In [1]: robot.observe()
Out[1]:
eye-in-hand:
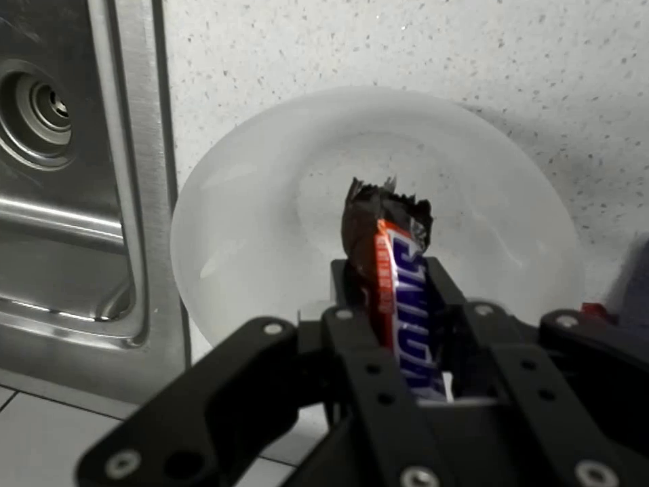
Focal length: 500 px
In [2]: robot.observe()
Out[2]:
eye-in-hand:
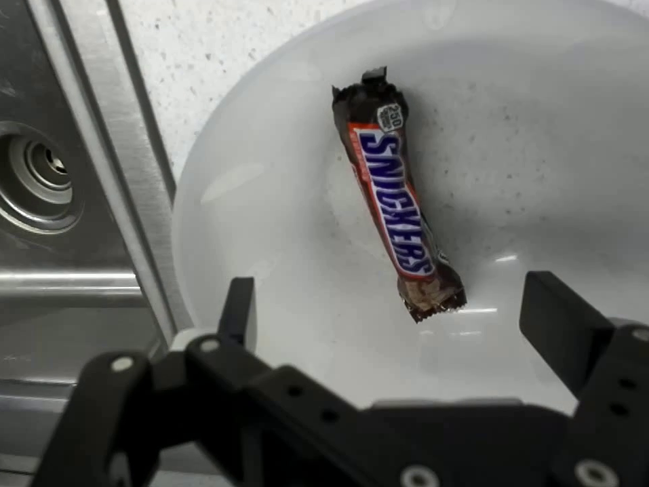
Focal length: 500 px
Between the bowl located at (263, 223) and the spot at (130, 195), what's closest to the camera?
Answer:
the bowl located at (263, 223)
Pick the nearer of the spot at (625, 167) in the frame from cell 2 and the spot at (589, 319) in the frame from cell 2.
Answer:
the spot at (589, 319) in the frame from cell 2
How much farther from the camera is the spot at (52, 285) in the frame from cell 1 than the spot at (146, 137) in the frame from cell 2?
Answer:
202 mm
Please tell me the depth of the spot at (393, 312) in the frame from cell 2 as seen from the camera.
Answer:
277 mm
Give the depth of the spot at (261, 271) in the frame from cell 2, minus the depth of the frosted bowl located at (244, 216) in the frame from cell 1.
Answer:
-49 mm
